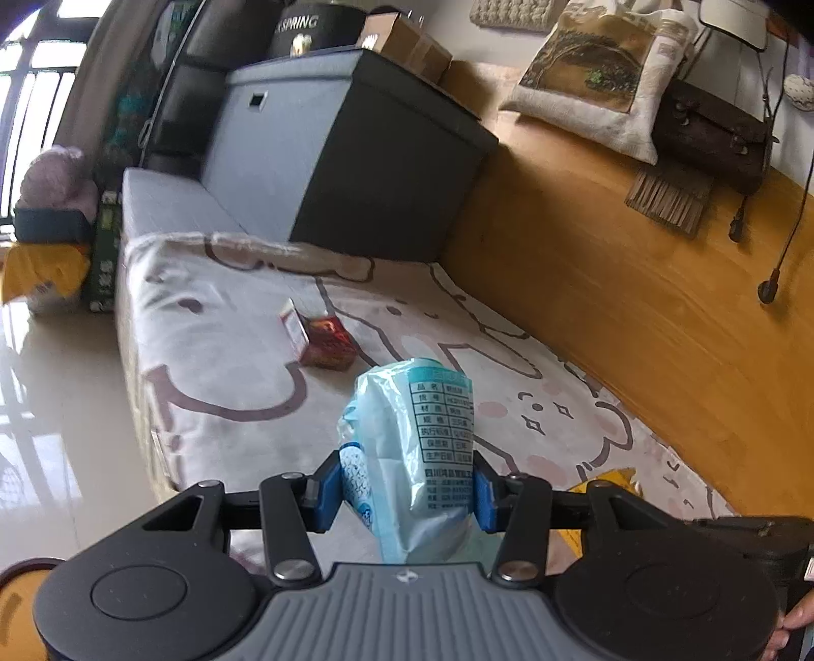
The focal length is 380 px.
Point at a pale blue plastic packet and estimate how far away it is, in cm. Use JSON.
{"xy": [415, 432], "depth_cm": 12.1}
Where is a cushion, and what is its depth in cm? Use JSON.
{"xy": [596, 77], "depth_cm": 40.9}
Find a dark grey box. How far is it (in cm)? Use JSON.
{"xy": [346, 163], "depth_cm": 51.9}
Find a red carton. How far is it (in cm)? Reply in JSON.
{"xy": [326, 338], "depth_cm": 34.7}
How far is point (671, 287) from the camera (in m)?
0.504
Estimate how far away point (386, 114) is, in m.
0.496
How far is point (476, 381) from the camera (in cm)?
47.2
